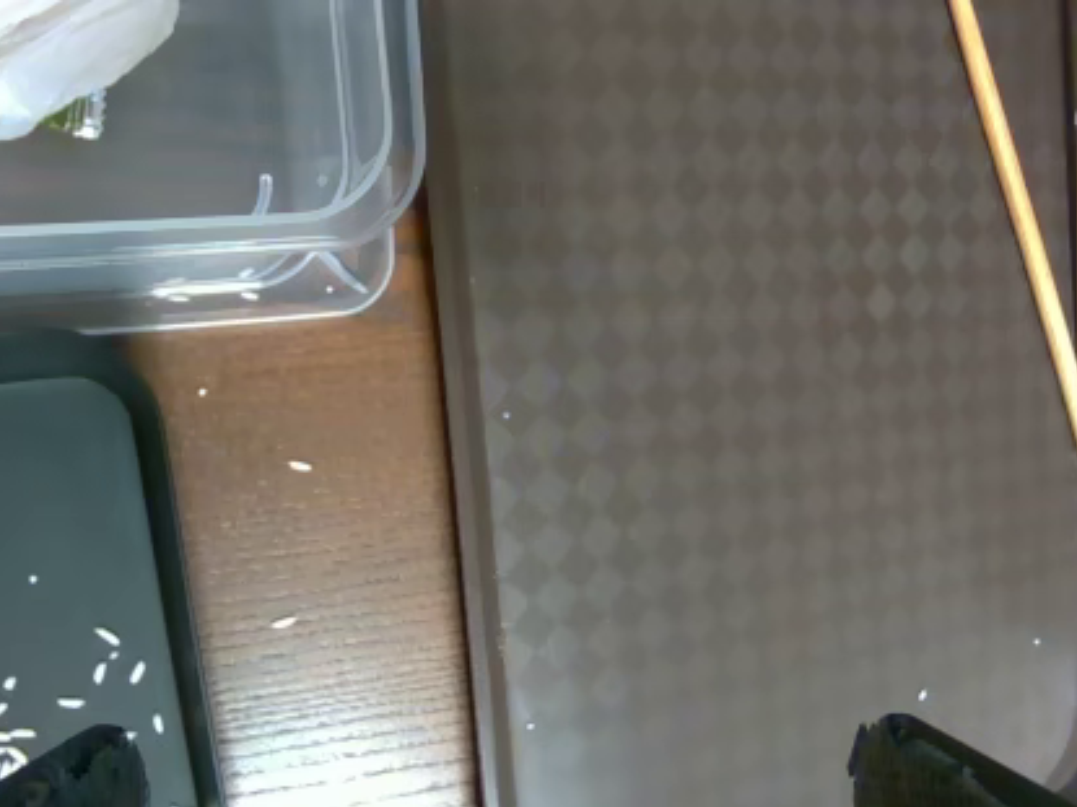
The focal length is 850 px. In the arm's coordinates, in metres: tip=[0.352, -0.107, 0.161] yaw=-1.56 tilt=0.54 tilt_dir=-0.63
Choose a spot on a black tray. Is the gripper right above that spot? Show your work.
Black tray: pixel (14, 416)
Going straight down, the gripper lands at: (298, 560)
Gap right in the picture ≈ -0.076 m
Gap up in the picture ≈ 0.042 m
Picture right, in the arm's axes = (cos(yaw), sin(yaw)) = (cos(-1.56), sin(-1.56)) = (0.011, -1.000)
Picture up, in the arm's axes = (-sin(yaw), cos(yaw)) = (1.000, 0.011)
Move = gap right × picture right + gap up × picture up = -0.076 × (0.011, -1.000) + 0.042 × (1.000, 0.011) = (0.041, 0.076) m
Target = tip + move = (0.352, -0.107) + (0.041, 0.076) = (0.393, -0.031) m
Length of the move = √(0.041² + 0.076²) = 0.086 m
Lined up (within 0.02 m)? 0.086 ≥ 0.02, so no
